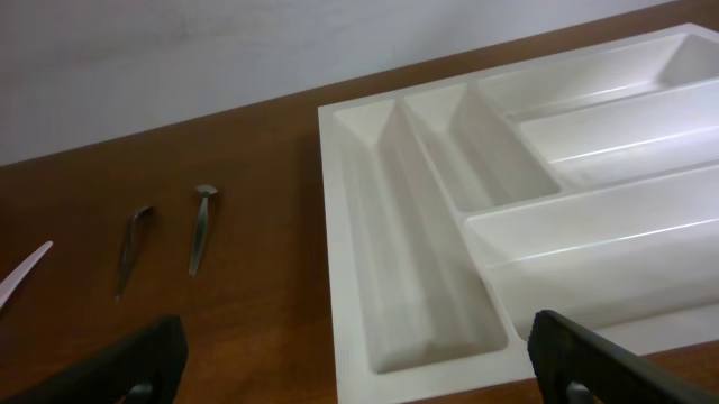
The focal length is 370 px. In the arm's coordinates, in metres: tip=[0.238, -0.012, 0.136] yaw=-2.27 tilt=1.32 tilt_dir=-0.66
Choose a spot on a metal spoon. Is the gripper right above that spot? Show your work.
Metal spoon: at (206, 190)
Spot straight below the gripper: below the image
Gap right in the image ~ -0.210 m
Gap up in the image ~ 0.282 m
Image right, in the arm's axes = (cos(yaw), sin(yaw)) = (cos(-2.27), sin(-2.27)) = (-0.644, -0.765)
Image up, in the arm's axes = (-sin(yaw), cos(yaw)) = (0.765, -0.644)
Move = gap right * image right + gap up * image up = -0.210 * (-0.644, -0.765) + 0.282 * (0.765, -0.644) = (0.351, -0.021) m
Target = tip + move = (0.238, -0.012) + (0.351, -0.021) = (0.589, -0.033) m
Length of the move = sqrt(0.351**2 + (-0.021)**2) = 0.352 m
Lined up (within 0.02 m)? 0.352 >= 0.02, so no
